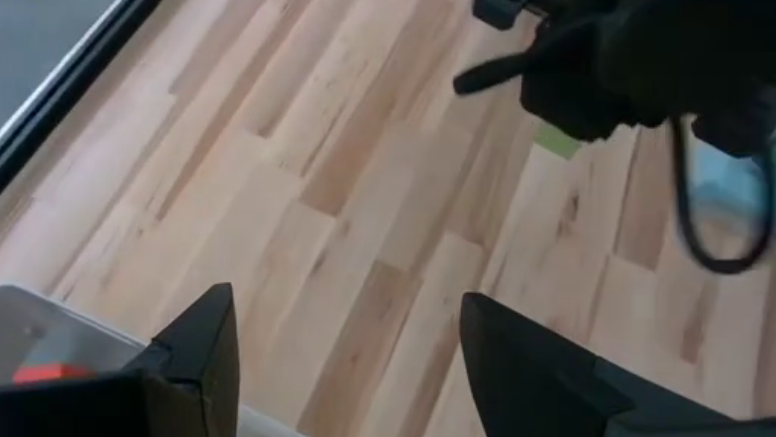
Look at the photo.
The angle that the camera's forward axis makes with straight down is 25°.
